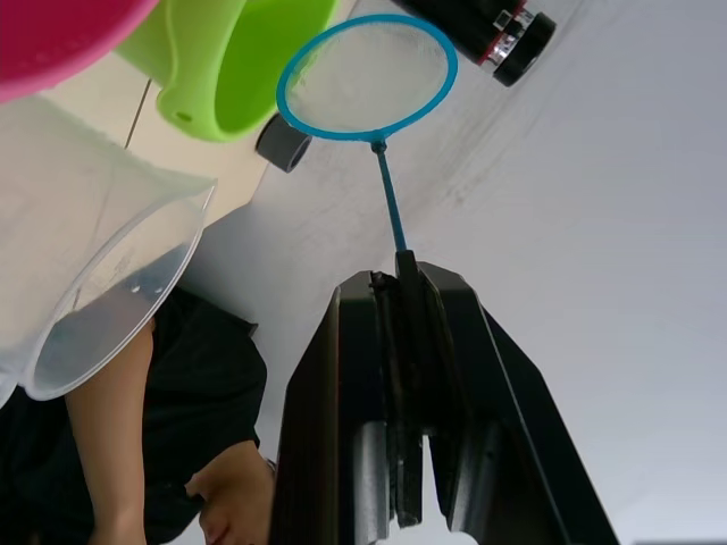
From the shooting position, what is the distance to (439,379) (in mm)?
66

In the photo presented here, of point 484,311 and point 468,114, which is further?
point 468,114

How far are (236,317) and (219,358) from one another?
0.267 ft

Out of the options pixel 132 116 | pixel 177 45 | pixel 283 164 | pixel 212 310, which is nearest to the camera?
pixel 177 45

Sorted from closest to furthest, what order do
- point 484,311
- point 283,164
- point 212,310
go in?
1. point 484,311
2. point 283,164
3. point 212,310

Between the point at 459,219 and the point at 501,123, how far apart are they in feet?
0.500

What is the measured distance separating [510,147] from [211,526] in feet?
2.674

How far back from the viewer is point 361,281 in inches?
3.39

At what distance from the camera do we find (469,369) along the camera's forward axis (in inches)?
2.43

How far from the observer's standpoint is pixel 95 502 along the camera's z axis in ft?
2.116

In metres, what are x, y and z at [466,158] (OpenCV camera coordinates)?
(0.150, -0.160, 0.646)

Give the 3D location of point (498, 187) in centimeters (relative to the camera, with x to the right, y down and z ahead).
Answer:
(19.8, -11.9, 65.4)

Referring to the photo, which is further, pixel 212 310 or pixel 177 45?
pixel 212 310

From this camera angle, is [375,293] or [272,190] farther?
[272,190]

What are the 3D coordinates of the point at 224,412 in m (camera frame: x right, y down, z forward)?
(-0.261, 0.271, 0.834)

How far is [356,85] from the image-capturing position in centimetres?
18.8

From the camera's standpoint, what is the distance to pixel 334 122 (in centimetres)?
18.3

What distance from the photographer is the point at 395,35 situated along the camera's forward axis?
0.189 m

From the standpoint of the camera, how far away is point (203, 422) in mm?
826

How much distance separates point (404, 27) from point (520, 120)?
47.4 cm

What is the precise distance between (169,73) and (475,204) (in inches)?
21.87

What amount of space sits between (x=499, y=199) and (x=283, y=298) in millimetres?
443

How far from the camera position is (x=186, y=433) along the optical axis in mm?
820
